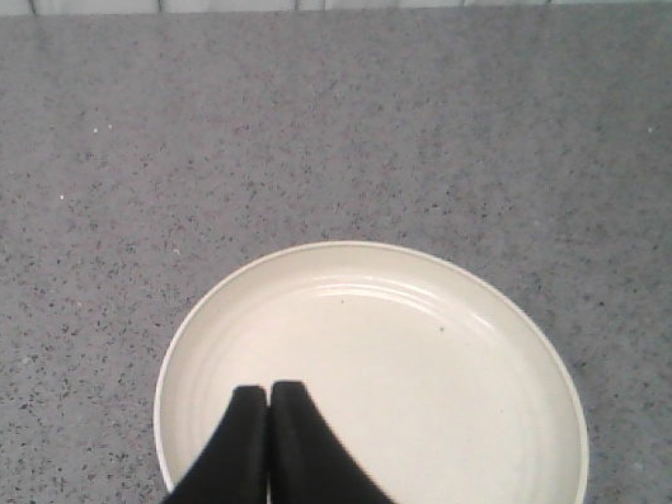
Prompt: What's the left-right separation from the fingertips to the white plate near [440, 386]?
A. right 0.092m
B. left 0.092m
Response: A.

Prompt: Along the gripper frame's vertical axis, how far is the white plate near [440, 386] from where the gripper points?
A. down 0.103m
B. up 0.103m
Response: A.

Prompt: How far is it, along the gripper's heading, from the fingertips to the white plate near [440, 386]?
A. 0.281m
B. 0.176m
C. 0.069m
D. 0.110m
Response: B.

